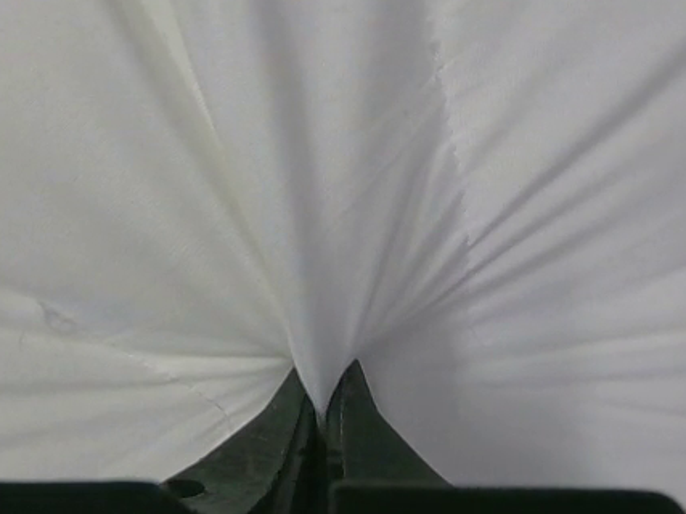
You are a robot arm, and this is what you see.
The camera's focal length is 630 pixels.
[request] Give me the range from the camera to point x=391, y=460. I need it in mm. Tell me briefly.
[reply] Somewhere near 84 millimeters.
[request] How far back from the lens is point x=489, y=405, in mm? Tell me briefly.
[reply] It's 149 millimeters away.
[request] Please report the distance between the lens and point x=645, y=257. I need it in mm. Tell me briefly.
[reply] The depth is 141 millimeters.
[request] How far is point x=0, y=402 from point x=243, y=448, in mm? Tell me briefly.
[reply] Roughly 96 millimeters.
[request] Distance from the pillow at x=307, y=121 to point x=489, y=405, in mm? Tell me briefly.
[reply] Estimated: 78 millimeters.
[request] Is the distance from the camera to the pillow at x=307, y=121 smaller than the distance from the camera to point x=0, y=402? Reply YES or NO.
[reply] YES
[request] Range to point x=498, y=32, in mm? Tell me briefly.
[reply] Somewhere near 134 millimeters.
[request] Point x=198, y=228 closer than 60 millimeters to the lens? Reply YES or NO.
[reply] NO
